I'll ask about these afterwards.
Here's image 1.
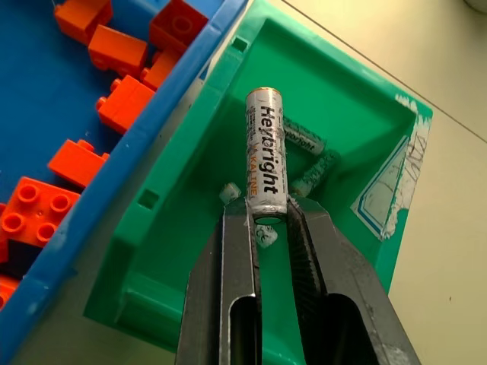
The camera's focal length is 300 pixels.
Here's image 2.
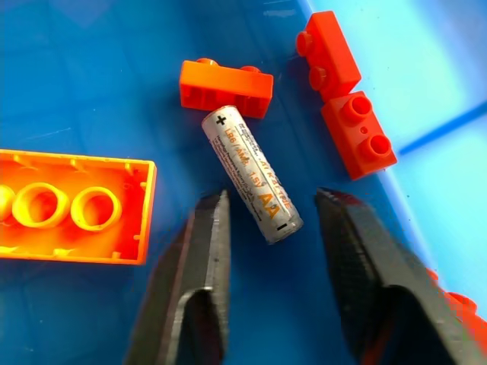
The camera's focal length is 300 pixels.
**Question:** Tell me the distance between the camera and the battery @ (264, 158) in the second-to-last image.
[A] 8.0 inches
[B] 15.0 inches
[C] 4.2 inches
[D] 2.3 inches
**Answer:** C

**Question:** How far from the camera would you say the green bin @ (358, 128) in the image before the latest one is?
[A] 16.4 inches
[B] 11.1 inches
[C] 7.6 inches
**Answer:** C

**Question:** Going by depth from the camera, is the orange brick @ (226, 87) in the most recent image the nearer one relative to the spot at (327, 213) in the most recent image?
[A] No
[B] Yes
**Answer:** A

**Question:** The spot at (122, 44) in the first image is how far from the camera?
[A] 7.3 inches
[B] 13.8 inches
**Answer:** A

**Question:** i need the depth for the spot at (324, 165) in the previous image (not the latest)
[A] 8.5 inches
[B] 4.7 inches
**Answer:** A

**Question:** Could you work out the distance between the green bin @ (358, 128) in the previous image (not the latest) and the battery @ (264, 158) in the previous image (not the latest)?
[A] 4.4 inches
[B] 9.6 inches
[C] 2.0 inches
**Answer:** A

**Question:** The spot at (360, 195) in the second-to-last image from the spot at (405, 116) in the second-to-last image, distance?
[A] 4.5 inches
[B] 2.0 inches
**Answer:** B

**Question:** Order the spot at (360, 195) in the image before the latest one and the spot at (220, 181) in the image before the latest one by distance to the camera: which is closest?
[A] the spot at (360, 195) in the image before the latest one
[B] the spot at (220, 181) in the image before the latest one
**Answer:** A

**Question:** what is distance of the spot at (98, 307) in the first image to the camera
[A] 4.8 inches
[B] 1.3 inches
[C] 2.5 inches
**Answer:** A

